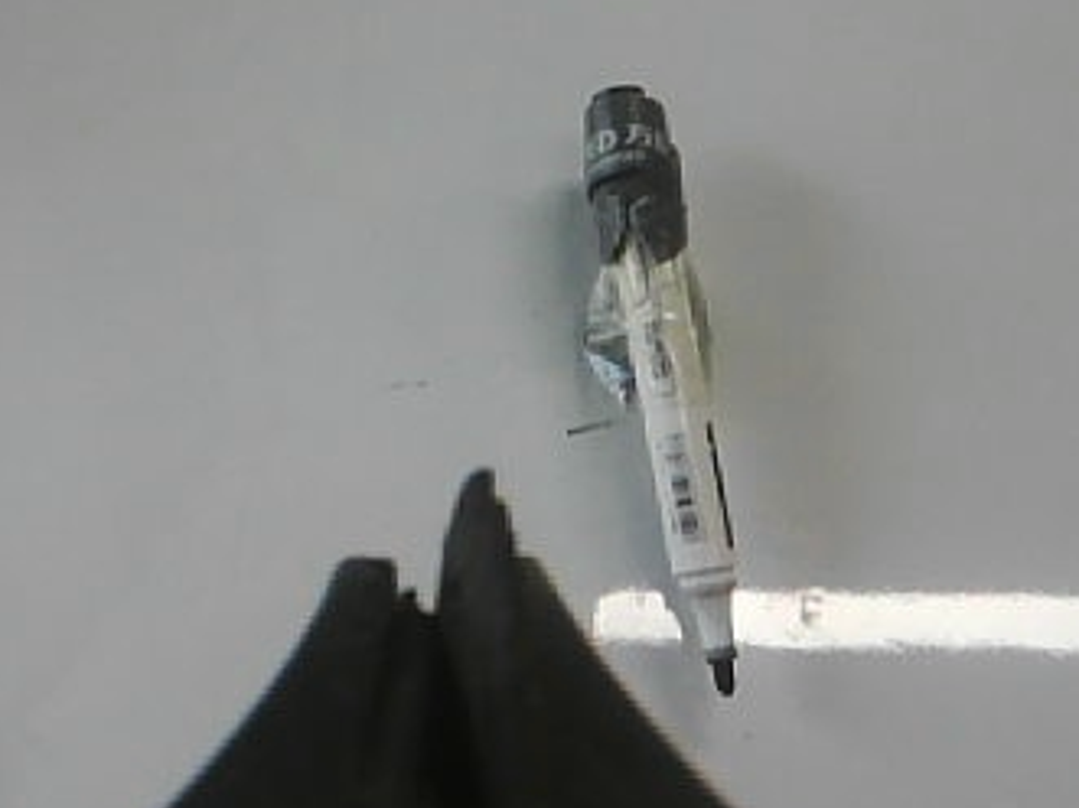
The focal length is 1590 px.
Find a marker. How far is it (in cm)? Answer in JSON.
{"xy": [627, 151], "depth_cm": 36.6}
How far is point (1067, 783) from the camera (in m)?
0.36
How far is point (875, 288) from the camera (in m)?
0.39
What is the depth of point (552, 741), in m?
0.09
